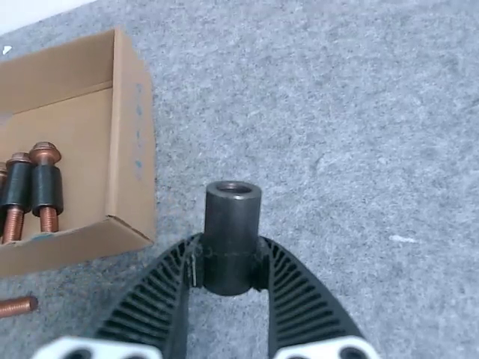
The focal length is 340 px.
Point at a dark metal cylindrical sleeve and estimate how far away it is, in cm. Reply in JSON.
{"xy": [233, 202], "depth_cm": 10.7}
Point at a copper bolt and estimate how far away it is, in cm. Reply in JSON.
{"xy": [24, 304], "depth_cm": 20.8}
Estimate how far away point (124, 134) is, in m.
0.206
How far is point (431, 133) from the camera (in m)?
0.215
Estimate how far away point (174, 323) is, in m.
0.085
